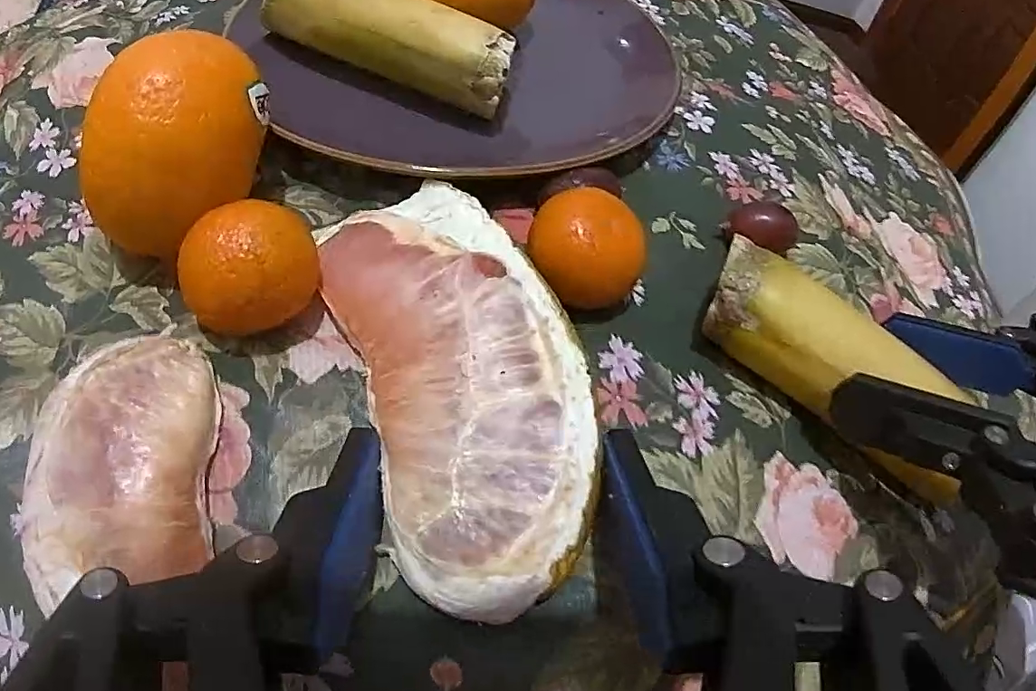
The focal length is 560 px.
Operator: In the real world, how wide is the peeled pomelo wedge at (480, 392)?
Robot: Around 4.9 centimeters
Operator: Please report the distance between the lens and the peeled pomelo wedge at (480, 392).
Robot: Around 12.0 centimeters
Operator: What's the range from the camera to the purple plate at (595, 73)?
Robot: Around 22.6 centimeters
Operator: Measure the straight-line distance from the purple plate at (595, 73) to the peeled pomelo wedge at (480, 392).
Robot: Around 16.7 centimeters
